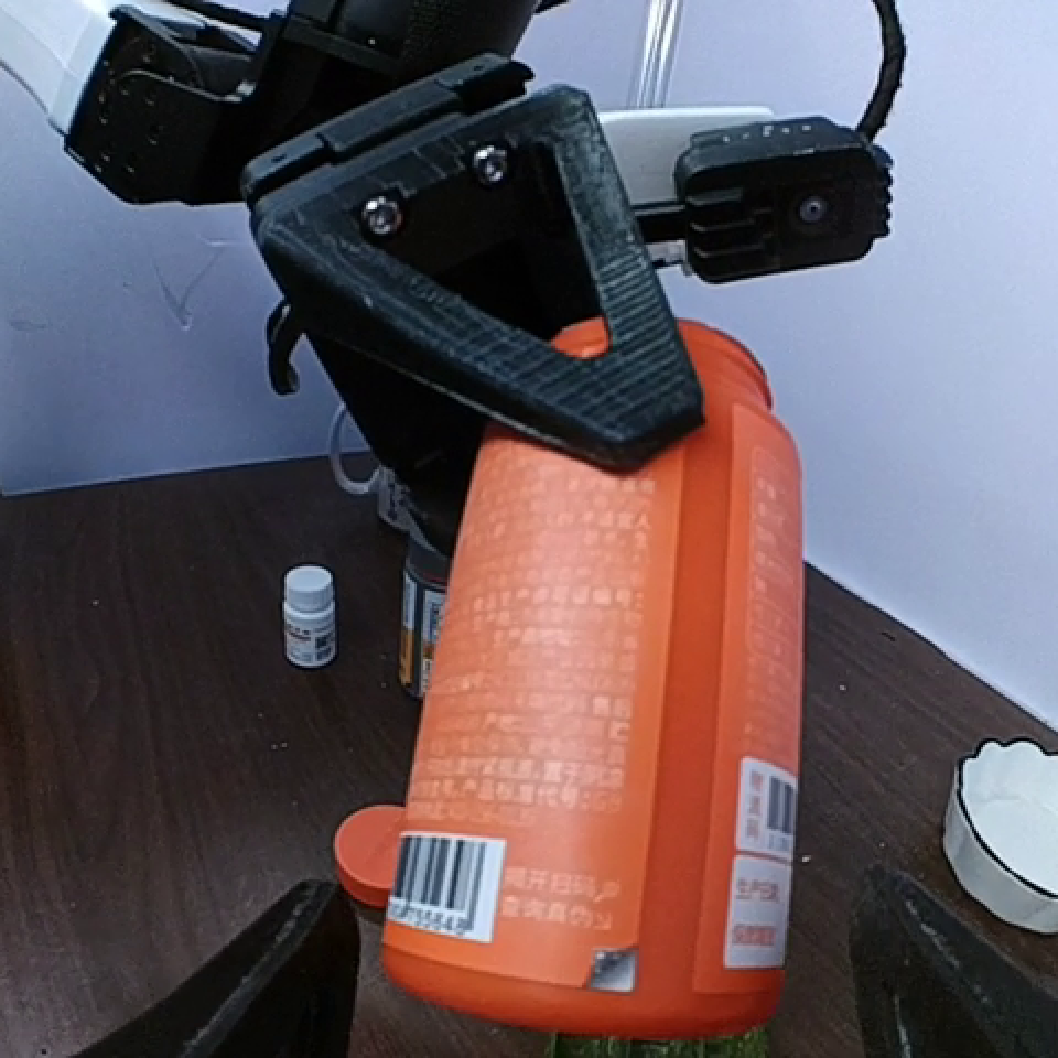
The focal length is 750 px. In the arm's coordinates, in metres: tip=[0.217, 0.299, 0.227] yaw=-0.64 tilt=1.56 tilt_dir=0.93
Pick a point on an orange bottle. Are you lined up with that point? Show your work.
Orange bottle: at (594, 869)
Going straight down, the gripper lands at: (605, 924)
Gap right in the image: about -0.006 m
Gap up in the image: about -0.010 m, ignoring height (the point only appears above the landing spot because of the viewpoint)
Image right, in the arm's axes = (cos(yaw), sin(yaw)) = (cos(-0.64), sin(-0.64)) = (0.802, -0.597)
Image up, in the arm's axes = (-sin(yaw), cos(yaw)) = (0.597, 0.802)
Move = gap right * image right + gap up * image up = -0.006 * (0.802, -0.597) + (-0.010) * (0.597, 0.802) = (-0.011, -0.004) m
New position = tip + move = (0.217, 0.299) + (-0.011, -0.004) = (0.206, 0.295) m
Distance to move = sqrt((-0.011)^2 + (-0.004)^2) = 0.012 m
Lined up (within 0.02 m)? 0.012 < 0.02, so yes
